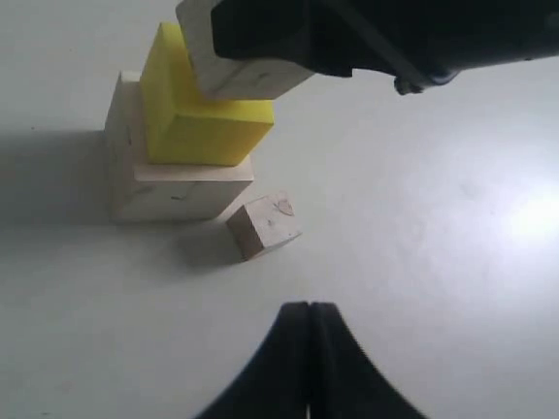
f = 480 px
<question>In image coordinates where y increases downward, which object has the smaller y value: the small wood cube seen at (264, 223) or the yellow cube seen at (192, 130)?</question>
<answer>the yellow cube</answer>
<question>To look directly at the yellow cube seen at (192, 130), should a person facing the camera head-on turn right or left?</question>
<answer>right</answer>
